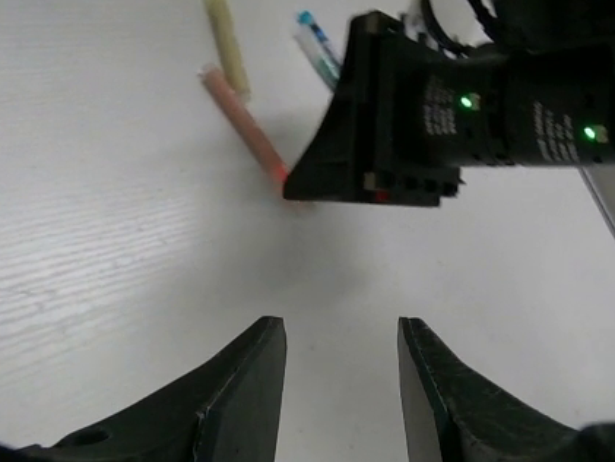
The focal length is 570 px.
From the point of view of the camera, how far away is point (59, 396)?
269 millimetres

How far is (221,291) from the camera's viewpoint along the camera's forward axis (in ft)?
1.096

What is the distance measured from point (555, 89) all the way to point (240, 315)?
20.5 cm

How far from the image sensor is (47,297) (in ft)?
0.934

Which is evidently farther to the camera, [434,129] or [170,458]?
[434,129]

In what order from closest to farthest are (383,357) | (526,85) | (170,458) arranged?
(170,458)
(526,85)
(383,357)

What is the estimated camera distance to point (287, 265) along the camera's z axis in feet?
1.199

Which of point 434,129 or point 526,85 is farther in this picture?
point 434,129

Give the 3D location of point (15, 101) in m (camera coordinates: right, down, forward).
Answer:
(-0.152, -0.067, 0.317)

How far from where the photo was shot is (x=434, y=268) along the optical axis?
43.8 cm

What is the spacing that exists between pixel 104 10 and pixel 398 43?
0.193 metres

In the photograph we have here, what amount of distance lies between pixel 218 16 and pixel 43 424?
28.9 cm

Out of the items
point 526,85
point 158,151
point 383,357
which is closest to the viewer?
point 526,85

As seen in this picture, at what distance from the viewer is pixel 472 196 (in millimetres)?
502

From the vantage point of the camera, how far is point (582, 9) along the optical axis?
0.707ft

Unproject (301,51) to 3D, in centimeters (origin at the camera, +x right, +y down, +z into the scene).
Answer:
(-0.4, -13.9, 45.6)

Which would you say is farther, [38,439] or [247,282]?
[247,282]

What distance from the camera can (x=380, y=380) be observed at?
36.6 centimetres

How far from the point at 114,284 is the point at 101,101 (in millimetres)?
111

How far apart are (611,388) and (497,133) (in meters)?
0.363

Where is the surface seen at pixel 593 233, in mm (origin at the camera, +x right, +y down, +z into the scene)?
(315, 2, 602)

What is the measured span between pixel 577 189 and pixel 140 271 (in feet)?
1.650

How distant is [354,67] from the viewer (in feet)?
1.020
